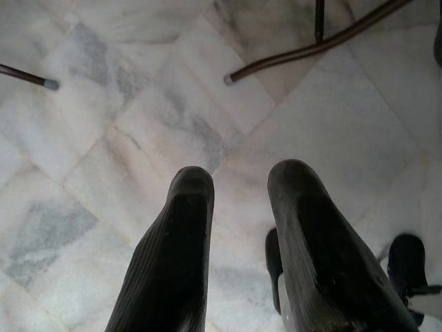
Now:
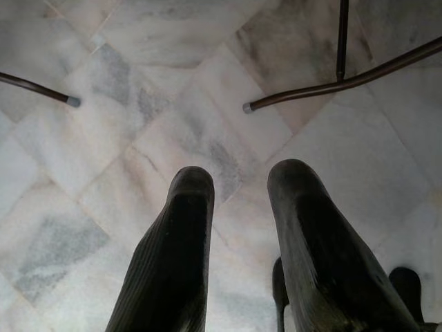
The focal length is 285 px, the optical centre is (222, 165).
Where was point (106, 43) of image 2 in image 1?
[81, 22]
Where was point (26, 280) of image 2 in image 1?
[17, 266]
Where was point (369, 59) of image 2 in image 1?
[352, 19]
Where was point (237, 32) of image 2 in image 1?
[215, 2]
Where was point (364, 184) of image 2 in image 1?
[350, 150]
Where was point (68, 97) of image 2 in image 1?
[44, 80]
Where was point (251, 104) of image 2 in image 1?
[231, 75]
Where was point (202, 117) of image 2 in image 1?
[182, 92]
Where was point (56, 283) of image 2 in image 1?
[47, 267]
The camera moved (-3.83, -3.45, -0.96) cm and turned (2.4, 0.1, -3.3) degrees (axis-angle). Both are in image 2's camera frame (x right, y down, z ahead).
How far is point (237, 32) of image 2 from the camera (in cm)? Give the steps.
Same point in image 1: (215, 2)
Lens distortion: small
With the camera's turn undone = (215, 2) rotated by (-2.4, -0.1, 3.3) degrees = (224, 17)
Parallax in y = 17 - 32 = -15 px
Pixels from centre = 17 - 165 = -148 px
Depth = (focal length * move down - pixels from centre * move ahead) / parallax = (285 * (-3.45) - (-148) * (-0.96)) / (-15) = (-983.25 - 142.08) / (-15) = -1125.33 / (-15) = 75.0 cm
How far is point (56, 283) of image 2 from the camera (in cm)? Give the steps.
Same point in image 1: (47, 267)
Lens distortion: small
With the camera's turn undone = (47, 267) rotated by (-2.4, -0.1, 3.3) degrees = (38, 270)
Parallax in x = 38 - 56 = -18 px
Pixels from centre = 38 - 222 = -184 px
Depth = (focal length * move right - pixels from centre * move ahead) / parallax = (285 * (-3.83) - (-184) * (-0.96)) / (-18) = (-1091.55 - 176.64) / (-18) = -1268.19 / (-18) = 70.5 cm
